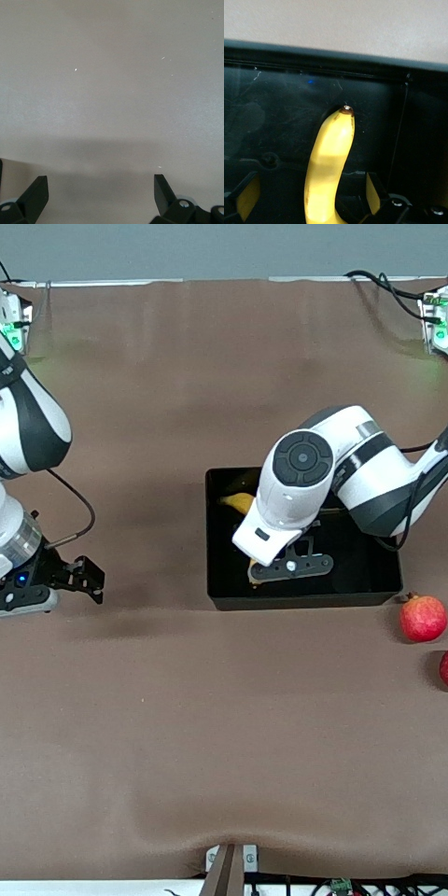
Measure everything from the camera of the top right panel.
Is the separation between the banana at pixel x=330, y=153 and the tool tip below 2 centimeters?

No

